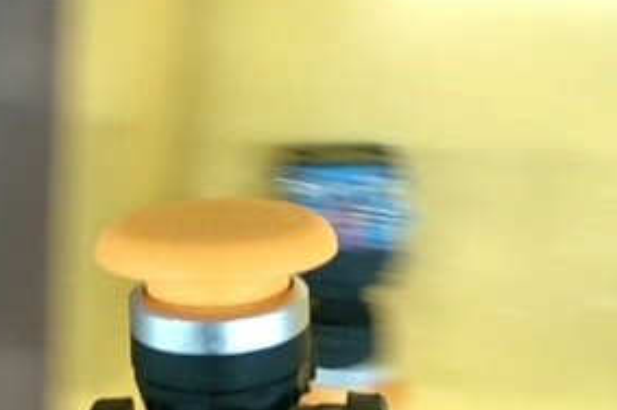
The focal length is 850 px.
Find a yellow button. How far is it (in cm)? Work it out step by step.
Position in the image: (208, 256)
Edges: (101, 264), (336, 244)
Size in pixels = √((336 - 101)² + (264 - 244)²) = 236 px
Real size ≈ 3.8 cm
Distance from the camera = focal length · real size / size in pixels = 850 · 3.8 / 236 = 13.7 cm
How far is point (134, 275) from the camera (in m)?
0.13
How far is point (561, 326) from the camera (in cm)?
27.1
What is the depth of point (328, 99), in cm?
25.5
